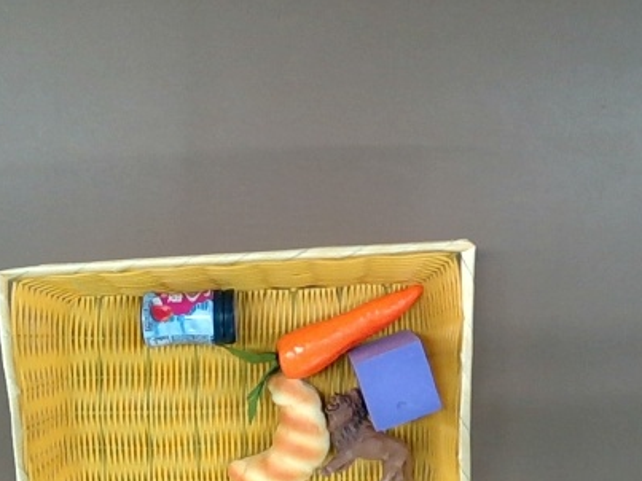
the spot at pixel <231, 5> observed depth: 54.8 centimeters
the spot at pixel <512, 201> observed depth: 56.7 centimeters
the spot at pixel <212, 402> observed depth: 56.1 centimeters
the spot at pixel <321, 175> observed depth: 55.8 centimeters
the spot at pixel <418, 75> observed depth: 55.8 centimeters
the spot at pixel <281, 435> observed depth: 54.1 centimeters
